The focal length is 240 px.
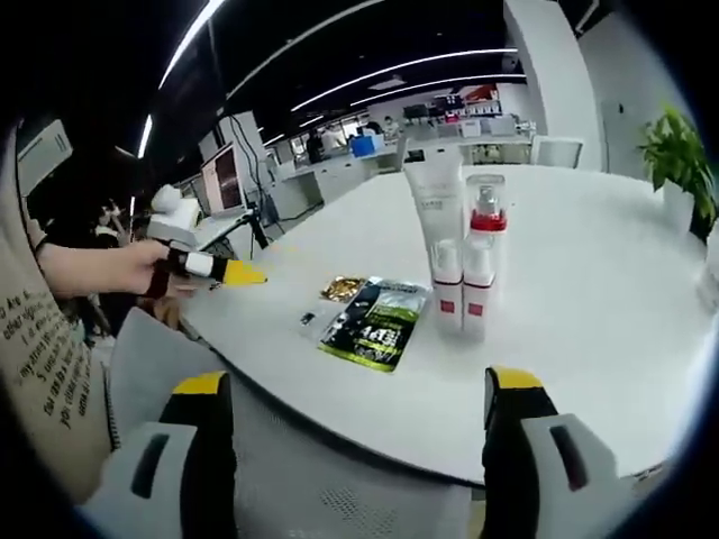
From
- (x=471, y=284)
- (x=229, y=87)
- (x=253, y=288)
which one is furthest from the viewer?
(x=229, y=87)

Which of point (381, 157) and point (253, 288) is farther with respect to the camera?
point (381, 157)

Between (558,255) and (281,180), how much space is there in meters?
3.930

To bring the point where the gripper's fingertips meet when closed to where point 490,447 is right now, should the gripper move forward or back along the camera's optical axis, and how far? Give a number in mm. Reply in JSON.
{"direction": "back", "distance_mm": 69}

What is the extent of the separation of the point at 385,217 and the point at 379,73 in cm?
497.6

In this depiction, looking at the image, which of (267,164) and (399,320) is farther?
(267,164)

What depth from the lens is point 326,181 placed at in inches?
118.43

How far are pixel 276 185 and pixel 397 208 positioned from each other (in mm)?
3480

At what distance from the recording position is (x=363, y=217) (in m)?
0.708

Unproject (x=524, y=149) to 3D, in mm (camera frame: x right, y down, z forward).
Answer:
(2784, -1995, 2831)

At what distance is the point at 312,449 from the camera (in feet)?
0.675

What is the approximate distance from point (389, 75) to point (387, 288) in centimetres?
554.8

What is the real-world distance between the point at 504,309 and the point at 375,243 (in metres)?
0.329

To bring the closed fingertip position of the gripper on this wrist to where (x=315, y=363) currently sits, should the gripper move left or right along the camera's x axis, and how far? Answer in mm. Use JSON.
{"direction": "left", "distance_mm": 65}

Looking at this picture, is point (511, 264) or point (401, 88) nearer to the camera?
point (511, 264)

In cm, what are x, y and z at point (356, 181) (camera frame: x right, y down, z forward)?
(-0.4, -109.9, 280.7)

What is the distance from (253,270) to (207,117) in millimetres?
527

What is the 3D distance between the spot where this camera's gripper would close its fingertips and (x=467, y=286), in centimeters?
12.7

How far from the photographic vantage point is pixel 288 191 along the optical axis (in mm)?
3710

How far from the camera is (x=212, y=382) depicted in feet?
0.274

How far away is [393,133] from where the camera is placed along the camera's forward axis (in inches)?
171.63

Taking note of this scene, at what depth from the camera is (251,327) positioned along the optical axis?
0.390 meters

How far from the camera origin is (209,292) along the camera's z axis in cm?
58.8

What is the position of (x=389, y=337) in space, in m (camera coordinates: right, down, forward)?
(0.040, 0.085, 0.285)

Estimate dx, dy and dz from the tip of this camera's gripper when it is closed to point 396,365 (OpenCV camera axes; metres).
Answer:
(0.032, 0.052, 0.119)

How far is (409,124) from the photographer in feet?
14.116

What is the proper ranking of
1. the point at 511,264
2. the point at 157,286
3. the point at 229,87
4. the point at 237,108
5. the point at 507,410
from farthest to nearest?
the point at 237,108 → the point at 229,87 → the point at 511,264 → the point at 157,286 → the point at 507,410
